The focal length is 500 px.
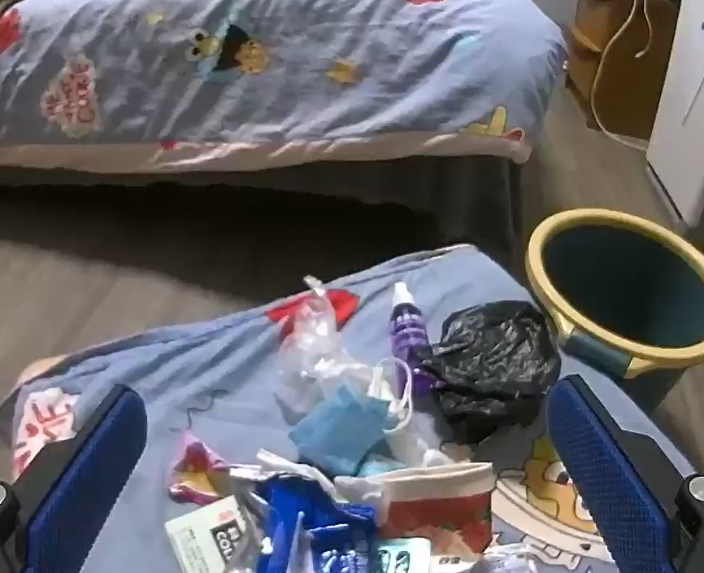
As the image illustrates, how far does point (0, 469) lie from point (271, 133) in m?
0.644

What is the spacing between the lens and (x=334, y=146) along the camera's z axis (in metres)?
0.670

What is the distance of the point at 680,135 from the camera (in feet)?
3.302

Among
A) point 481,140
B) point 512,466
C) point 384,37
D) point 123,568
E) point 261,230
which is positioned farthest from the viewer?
point 261,230

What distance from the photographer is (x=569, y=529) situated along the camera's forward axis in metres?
0.316

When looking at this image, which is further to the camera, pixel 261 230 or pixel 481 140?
pixel 261 230

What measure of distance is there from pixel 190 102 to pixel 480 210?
0.497 metres

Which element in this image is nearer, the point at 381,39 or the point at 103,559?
the point at 103,559

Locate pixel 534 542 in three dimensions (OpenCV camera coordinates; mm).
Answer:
(131, 187, 311)

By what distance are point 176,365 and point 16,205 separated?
97.1cm

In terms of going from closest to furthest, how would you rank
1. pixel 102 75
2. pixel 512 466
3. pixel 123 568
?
pixel 123 568 → pixel 512 466 → pixel 102 75

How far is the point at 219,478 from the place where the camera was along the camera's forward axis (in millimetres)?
332

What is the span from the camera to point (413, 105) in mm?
609

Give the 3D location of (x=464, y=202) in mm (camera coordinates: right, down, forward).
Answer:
(173, -128, 747)

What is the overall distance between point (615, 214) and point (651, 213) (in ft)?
2.178

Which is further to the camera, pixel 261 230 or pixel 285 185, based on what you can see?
pixel 261 230

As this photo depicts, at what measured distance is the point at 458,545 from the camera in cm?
28.4

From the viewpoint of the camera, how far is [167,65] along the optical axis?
72.5cm

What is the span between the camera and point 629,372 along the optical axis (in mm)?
406

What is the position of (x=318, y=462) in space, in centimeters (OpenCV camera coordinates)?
(-2.4, 12.7, 34.3)

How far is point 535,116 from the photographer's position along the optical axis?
0.558 m

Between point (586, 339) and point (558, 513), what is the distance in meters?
0.172

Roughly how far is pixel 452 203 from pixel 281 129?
281 millimetres
